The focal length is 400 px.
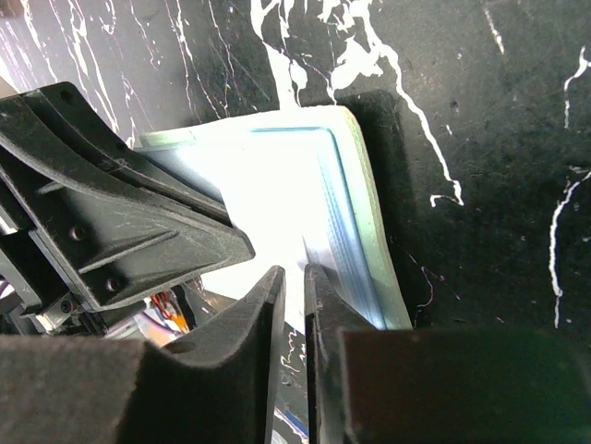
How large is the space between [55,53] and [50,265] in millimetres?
216

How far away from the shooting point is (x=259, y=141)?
0.14 metres

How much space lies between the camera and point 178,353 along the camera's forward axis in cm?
6.9

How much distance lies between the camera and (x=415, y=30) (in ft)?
0.30

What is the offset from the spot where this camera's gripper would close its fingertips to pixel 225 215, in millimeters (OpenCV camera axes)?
(-31, -22, 39)

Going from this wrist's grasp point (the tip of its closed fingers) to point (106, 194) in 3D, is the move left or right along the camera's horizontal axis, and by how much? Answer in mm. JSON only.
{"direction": "left", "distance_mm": 79}

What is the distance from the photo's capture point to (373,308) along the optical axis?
0.465ft

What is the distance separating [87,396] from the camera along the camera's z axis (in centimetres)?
3.5

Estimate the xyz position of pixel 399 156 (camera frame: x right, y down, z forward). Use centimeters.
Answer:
(2.9, -1.8, 11.2)

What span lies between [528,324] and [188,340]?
8.7 centimetres

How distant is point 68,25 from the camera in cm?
27.1

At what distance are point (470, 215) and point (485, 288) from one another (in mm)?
23

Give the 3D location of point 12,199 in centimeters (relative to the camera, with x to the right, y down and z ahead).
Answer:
(-11.8, -0.9, 17.1)

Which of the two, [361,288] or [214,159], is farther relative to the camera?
[214,159]

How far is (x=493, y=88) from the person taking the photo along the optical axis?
0.275 ft

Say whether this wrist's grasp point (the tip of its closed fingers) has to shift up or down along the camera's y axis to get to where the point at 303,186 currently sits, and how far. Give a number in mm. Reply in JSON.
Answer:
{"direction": "up", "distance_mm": 31}

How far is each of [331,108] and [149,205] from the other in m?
0.10

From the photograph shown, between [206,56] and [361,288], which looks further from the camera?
[206,56]

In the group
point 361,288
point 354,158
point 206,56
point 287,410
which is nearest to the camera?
point 354,158

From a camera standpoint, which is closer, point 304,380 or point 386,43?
point 386,43

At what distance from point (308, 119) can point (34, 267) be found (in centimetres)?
14.8

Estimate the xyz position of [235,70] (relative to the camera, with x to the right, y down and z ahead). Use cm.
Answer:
(-2.2, -5.7, 15.2)

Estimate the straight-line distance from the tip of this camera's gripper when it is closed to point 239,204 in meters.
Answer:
0.04

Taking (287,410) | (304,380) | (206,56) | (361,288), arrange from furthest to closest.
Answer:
(287,410) → (304,380) → (206,56) → (361,288)

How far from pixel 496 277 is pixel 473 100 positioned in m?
0.05

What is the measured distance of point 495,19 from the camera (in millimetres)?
78

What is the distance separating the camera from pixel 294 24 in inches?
4.68
